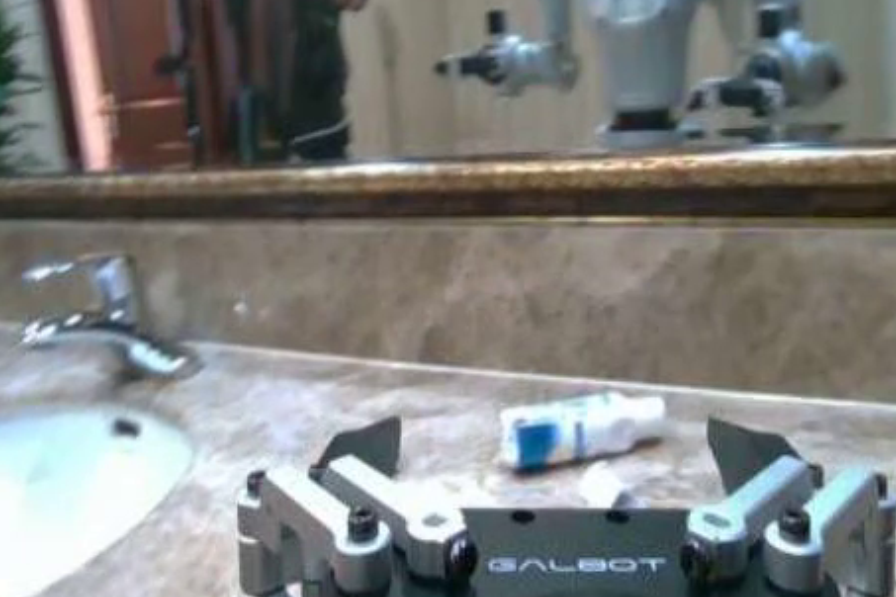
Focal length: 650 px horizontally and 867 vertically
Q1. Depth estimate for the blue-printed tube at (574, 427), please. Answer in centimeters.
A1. Roughly 53.7 cm.

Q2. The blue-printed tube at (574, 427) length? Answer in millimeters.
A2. Roughly 142 mm.

